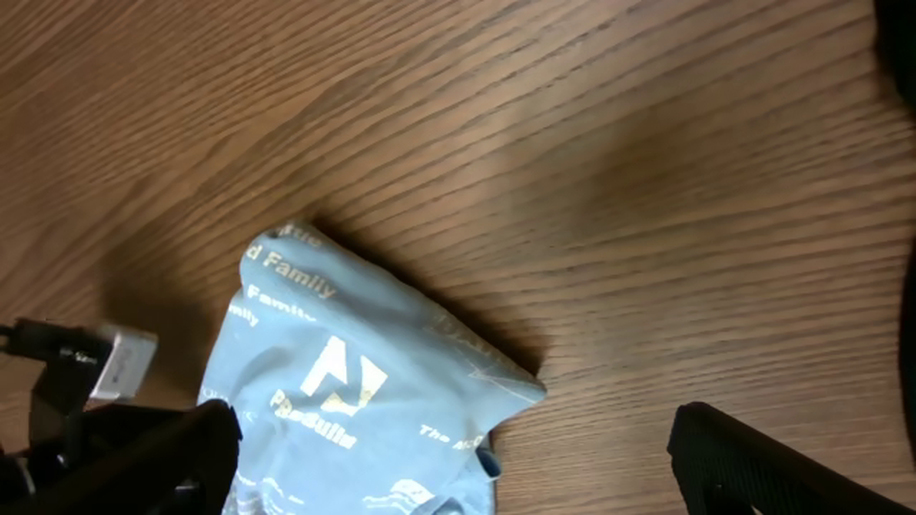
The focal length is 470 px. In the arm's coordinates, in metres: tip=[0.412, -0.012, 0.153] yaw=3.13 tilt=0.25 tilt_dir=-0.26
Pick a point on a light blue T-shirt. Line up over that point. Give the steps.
Light blue T-shirt: at (369, 392)
Where the gripper would land: (531, 215)
Offset right in the image ≈ -0.076 m
Offset up in the image ≈ -0.091 m
Image right, in the arm's axes = (cos(yaw), sin(yaw)) = (cos(3.13), sin(3.13)) = (-1.000, 0.012)
Image up, in the arm's axes = (-sin(yaw), cos(yaw)) = (-0.012, -1.000)
Move = offset right × image right + offset up × image up = -0.076 × (-1.000, 0.012) + (-0.091) × (-0.012, -1.000) = (0.077, 0.090) m
Target = tip + move = (0.412, -0.012) + (0.077, 0.090) = (0.489, 0.078) m
Length of the move = √(0.077² + 0.090²) = 0.118 m
Lined up before moving (within 0.02 m)? 0.118 ≥ 0.02, so no
